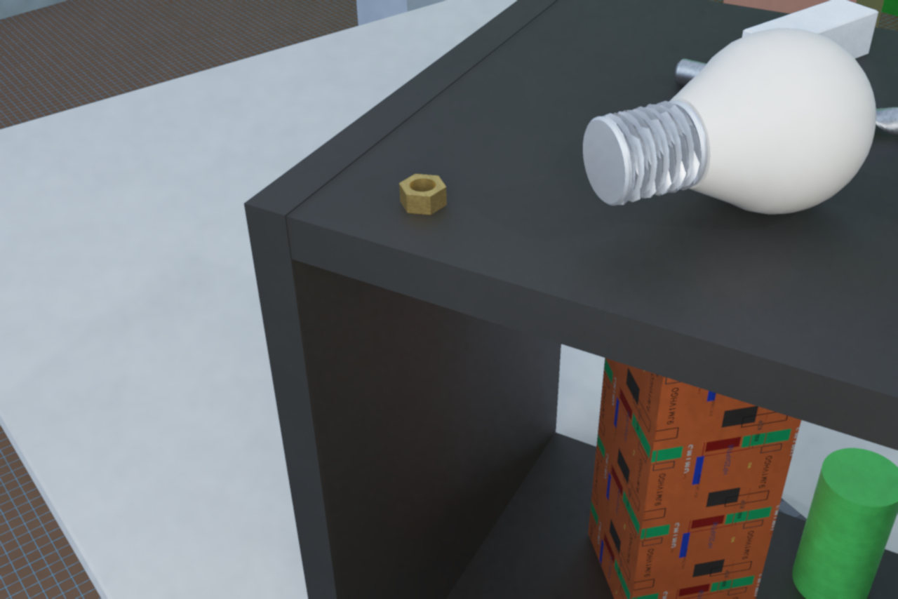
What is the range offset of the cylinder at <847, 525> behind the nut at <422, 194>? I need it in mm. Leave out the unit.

194

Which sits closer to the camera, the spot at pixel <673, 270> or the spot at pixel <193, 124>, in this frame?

spot at pixel <673, 270>

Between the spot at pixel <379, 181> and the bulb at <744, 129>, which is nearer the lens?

bulb at <744, 129>

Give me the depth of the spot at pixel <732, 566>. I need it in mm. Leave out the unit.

514

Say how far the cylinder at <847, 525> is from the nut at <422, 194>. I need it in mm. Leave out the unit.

317

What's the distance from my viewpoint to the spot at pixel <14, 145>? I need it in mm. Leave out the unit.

1018

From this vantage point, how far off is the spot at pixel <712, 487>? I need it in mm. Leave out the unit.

474

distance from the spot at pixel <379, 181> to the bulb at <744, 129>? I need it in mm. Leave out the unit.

116

